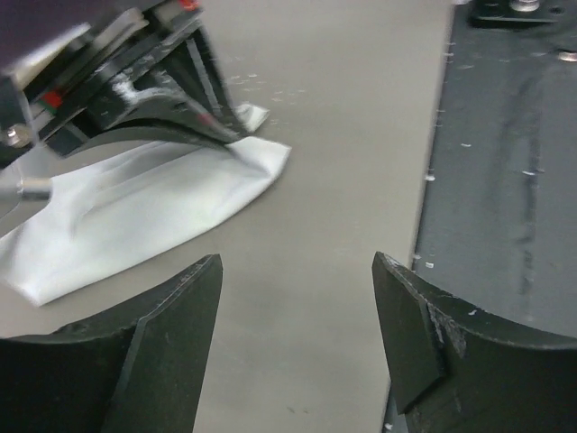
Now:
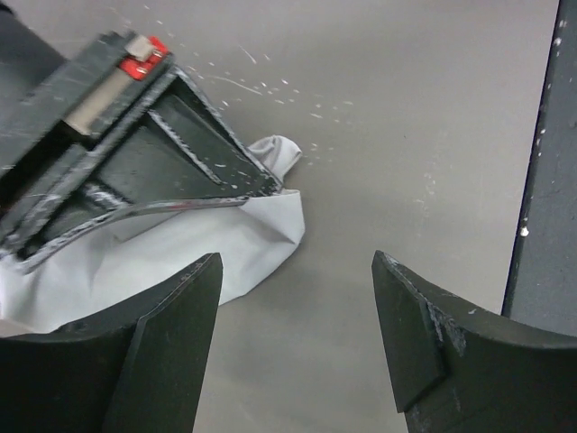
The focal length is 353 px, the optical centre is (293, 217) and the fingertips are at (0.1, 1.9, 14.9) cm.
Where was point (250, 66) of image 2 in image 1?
[227, 63]
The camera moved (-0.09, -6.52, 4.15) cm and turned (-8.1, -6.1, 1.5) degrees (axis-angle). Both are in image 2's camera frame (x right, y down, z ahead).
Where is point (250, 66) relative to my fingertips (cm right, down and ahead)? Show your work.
Same point in image 1: (227, 63)
Lens distortion: small
Corrected for the turn = (227, 63) rotated by (8.1, 6.1, -1.5) degrees = (257, 4)
Parallax in y = 4 - 66 = -62 px
Pixels from centre = 4 - 217 = -213 px
Depth = (focal length * move down - pixels from centre * move ahead) / parallax = (353 * (-6.52) - (-213) * 4.15) / (-62) = (-2301.56 - (-883.95)) / (-62) = -1417.61 / (-62) = 22.9 cm
Right of the camera = (x - centre x) * depth / focal length = (250 - 293) * 22.9 / 353 = -2.8 cm
Down from the camera = (y - centre y) * depth / focal length = (66 - 217) * 22.9 / 353 = -9.8 cm
From the fingertips = (right, down, depth) - fingertips = (-2.8, -9.8, 22.9) - (0.1, 1.9, 14.9) = (-2.9, -11.7, 8.0) cm
Is that point where the fingertips would close? no
